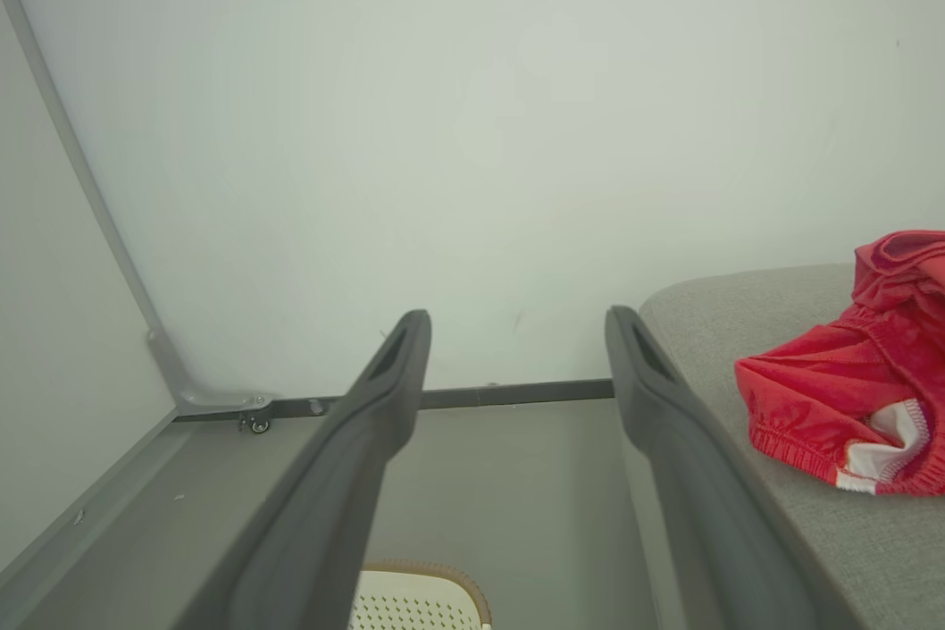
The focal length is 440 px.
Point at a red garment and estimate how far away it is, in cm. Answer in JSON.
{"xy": [905, 400], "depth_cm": 25.5}
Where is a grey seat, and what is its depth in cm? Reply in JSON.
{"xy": [940, 561], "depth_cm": 21.3}
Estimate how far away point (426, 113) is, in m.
0.709
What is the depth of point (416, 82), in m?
0.689
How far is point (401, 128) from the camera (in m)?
0.721
